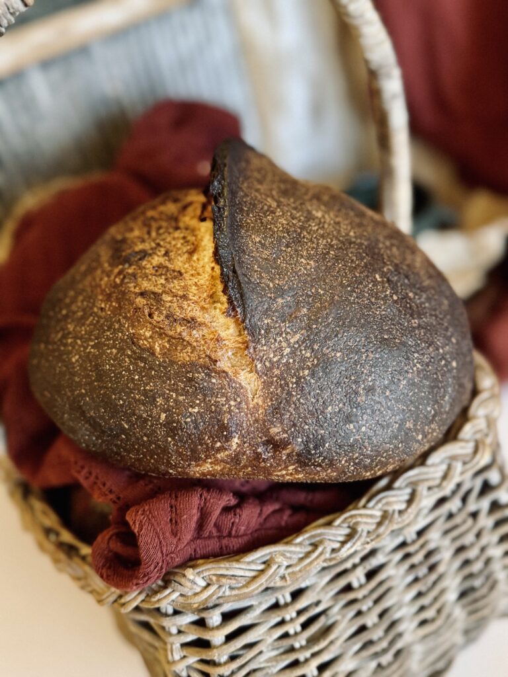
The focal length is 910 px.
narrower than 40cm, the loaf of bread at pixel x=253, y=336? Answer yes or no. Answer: yes
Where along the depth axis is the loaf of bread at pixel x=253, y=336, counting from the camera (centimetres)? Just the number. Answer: 48.9
